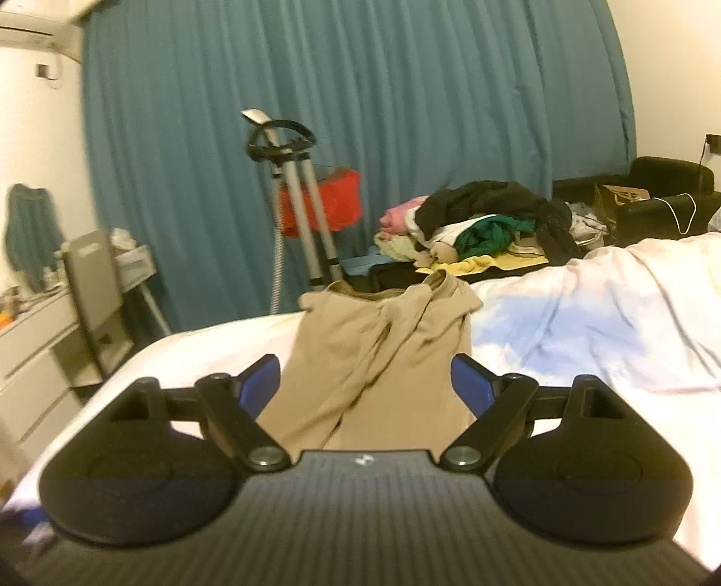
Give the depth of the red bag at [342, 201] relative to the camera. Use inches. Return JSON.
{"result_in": 45.9}
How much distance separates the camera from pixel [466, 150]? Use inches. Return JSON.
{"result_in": 56.2}
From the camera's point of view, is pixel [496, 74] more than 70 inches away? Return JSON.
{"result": false}
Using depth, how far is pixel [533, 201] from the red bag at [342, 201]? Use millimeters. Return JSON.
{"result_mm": 697}
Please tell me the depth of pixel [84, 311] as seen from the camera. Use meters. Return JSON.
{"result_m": 0.909}
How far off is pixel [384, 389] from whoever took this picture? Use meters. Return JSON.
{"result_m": 0.358}
